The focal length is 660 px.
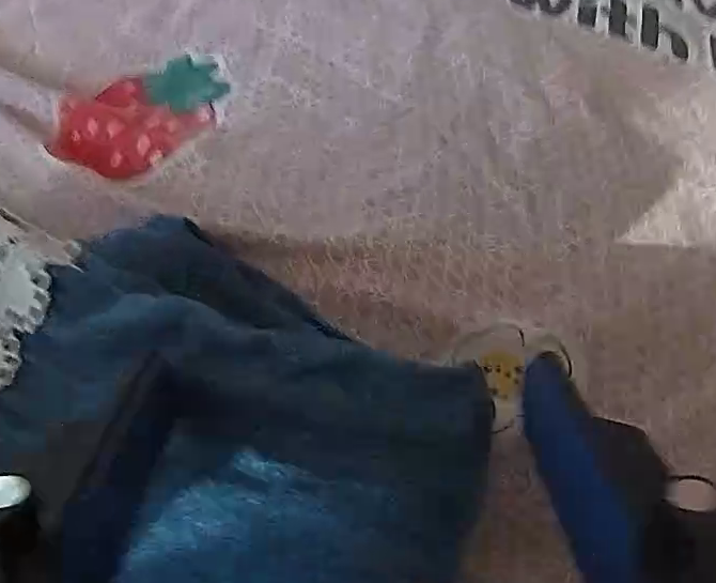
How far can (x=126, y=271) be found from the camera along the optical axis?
0.144 m

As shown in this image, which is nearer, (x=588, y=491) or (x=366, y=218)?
(x=588, y=491)

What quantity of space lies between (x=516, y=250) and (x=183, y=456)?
0.100m

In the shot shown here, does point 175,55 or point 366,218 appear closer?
point 366,218

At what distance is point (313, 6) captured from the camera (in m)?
0.223

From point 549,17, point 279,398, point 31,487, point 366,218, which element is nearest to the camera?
point 31,487

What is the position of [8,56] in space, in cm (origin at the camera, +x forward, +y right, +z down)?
(23.6, -14.9, -9.5)

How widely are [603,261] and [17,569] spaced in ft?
0.488

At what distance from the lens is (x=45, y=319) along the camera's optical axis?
13.2 cm

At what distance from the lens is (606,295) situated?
159 mm

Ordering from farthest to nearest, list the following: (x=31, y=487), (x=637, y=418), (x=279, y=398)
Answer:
1. (x=637, y=418)
2. (x=279, y=398)
3. (x=31, y=487)

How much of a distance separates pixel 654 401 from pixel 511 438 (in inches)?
1.42

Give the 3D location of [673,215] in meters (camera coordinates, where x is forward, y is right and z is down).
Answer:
(0.167, 0.088, -0.019)

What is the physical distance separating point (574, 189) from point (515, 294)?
37 mm

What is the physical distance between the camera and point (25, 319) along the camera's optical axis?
0.131 meters

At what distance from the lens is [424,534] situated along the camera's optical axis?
0.113 m

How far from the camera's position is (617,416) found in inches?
5.66

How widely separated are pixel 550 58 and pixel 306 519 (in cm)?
16.1

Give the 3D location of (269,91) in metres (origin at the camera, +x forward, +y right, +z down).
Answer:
(0.207, -0.029, -0.065)

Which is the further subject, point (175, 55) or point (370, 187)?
point (175, 55)

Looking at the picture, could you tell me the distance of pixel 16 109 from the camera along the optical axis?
8.62 inches

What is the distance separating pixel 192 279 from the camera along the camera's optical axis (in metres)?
0.150

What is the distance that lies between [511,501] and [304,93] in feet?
0.456
